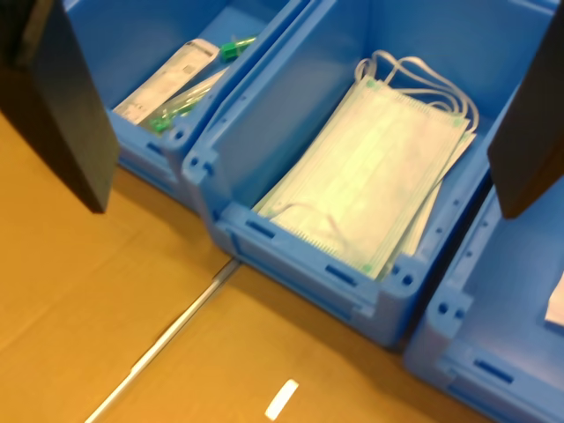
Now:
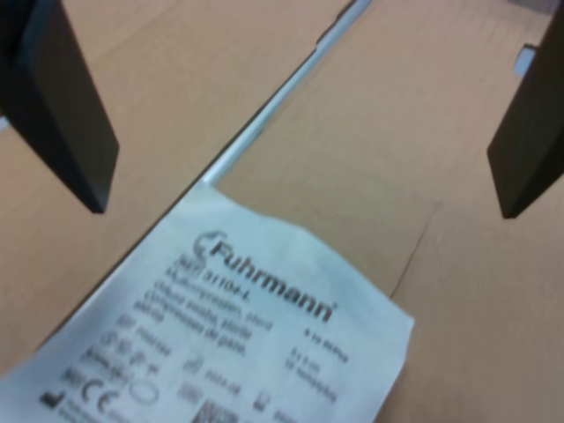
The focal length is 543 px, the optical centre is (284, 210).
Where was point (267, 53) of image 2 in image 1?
[88, 382]
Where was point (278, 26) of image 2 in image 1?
[106, 352]
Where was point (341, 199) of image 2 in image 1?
out of view
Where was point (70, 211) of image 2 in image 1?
out of view
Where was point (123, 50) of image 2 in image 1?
out of view
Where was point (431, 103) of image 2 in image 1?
out of view
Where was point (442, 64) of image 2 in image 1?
[210, 405]
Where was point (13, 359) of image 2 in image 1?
out of view
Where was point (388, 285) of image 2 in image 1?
out of view
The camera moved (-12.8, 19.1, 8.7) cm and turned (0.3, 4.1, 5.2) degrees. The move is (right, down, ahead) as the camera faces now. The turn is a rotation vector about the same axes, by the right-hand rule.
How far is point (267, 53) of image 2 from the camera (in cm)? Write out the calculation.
In image 1: (88, 382)
Lens distortion: small
Corrected for the turn = (88, 382) rotated by (-0.3, -4.1, -5.2) degrees = (60, 409)
Shift in y = 409 - 53 = 356 px
Pixels from centre = 409 - 210 = 199 px
Depth = (focal length · move down - pixels from centre · move ahead) / shift = (543 · 19.1 - 199 · 8.7) / 356 = (10371.3 - 1731.3) / 356 = 8640 / 356 = 24.3 cm
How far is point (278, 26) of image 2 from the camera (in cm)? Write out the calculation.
In image 1: (106, 352)
Lens distortion: small
Corrected for the turn = (106, 352) rotated by (-0.3, -4.1, -5.2) degrees = (76, 377)
Shift in y = 377 - 26 = 351 px
Pixels from centre = 377 - 210 = 167 px
Depth = (focal length · move down - pixels from centre · move ahead) / shift = (543 · 19.1 - 167 · 8.7) / 351 = (10371.3 - 1452.9) / 351 = 8918.4 / 351 = 25.4 cm
